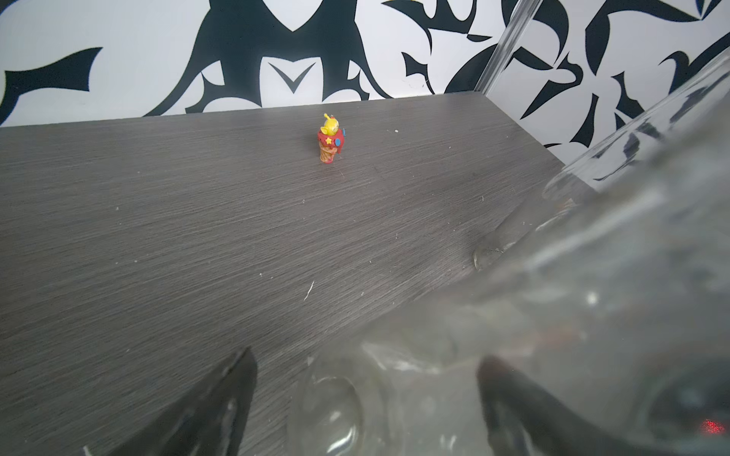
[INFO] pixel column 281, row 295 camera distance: 28 centimetres
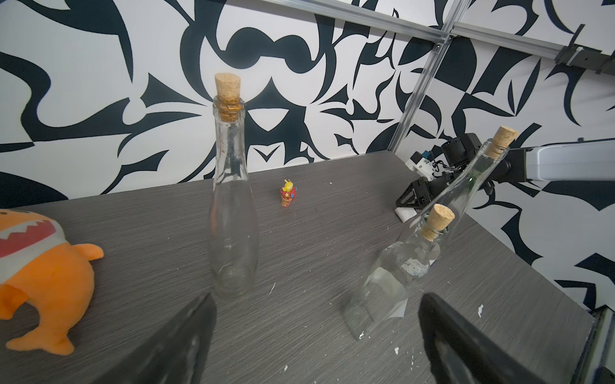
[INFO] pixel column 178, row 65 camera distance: 43 centimetres
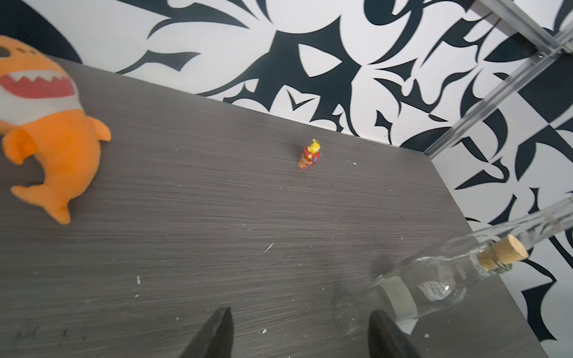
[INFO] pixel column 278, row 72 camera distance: 58 centimetres
